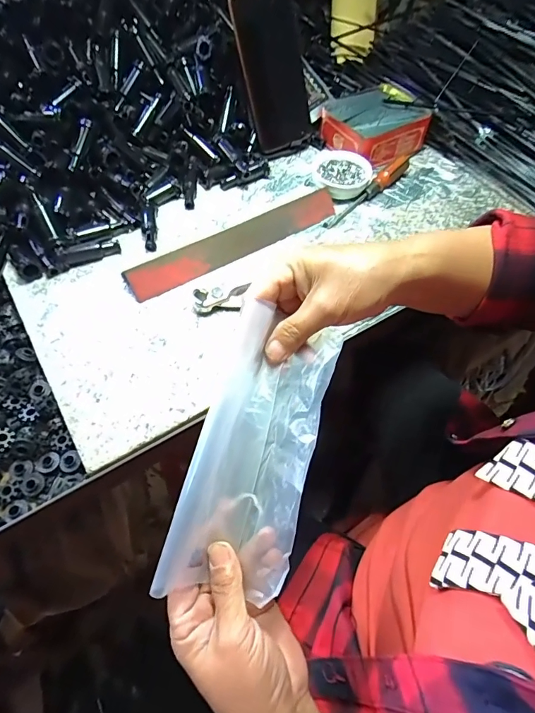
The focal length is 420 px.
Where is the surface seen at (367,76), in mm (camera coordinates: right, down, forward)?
(151, -422, 631)

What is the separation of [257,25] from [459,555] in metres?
0.59

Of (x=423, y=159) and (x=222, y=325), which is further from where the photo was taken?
(x=423, y=159)

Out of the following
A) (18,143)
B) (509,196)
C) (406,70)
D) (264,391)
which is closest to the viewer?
(264,391)

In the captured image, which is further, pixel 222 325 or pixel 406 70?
pixel 406 70

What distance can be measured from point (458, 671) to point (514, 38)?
707 mm

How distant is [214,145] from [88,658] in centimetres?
104.6

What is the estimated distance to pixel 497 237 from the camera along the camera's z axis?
0.31 metres

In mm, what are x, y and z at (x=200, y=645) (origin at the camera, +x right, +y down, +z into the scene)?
(-42, 181, 262)

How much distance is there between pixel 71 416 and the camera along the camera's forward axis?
36.8 cm

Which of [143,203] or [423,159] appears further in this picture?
[423,159]

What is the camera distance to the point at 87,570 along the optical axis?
2.600 feet

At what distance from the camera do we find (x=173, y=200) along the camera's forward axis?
1.739 ft

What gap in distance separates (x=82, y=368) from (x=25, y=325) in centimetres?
8.7

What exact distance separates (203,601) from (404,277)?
0.852ft

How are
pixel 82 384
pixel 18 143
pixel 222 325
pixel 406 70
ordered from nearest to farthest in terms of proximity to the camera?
pixel 82 384
pixel 222 325
pixel 18 143
pixel 406 70

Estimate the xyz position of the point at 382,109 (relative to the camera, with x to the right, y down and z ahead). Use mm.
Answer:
(157, -338, 571)

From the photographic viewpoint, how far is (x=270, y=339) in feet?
0.99

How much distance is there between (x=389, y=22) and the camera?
63.7 centimetres

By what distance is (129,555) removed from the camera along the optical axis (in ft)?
2.89

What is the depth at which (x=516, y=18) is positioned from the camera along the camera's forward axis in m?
0.55

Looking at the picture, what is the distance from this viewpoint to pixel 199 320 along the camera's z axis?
428 mm

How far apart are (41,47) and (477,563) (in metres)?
0.67
